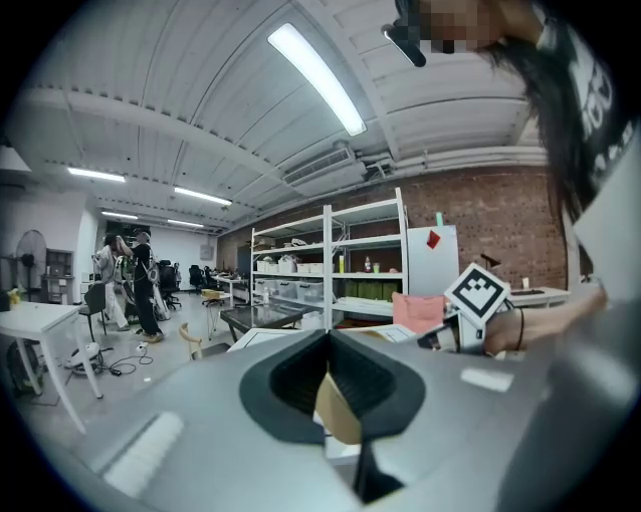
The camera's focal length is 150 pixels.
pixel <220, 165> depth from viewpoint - 2.267 m
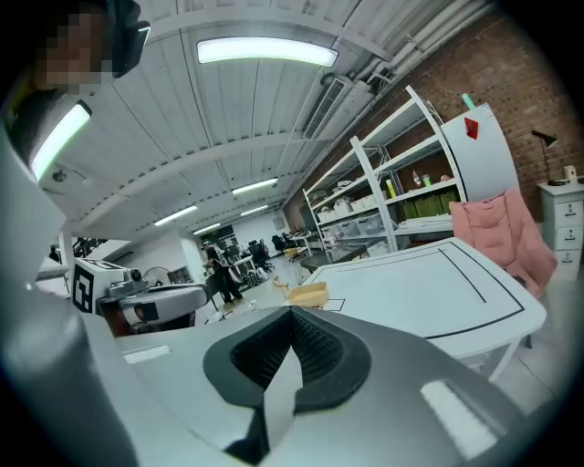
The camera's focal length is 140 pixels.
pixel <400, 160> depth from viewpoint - 1.278 m
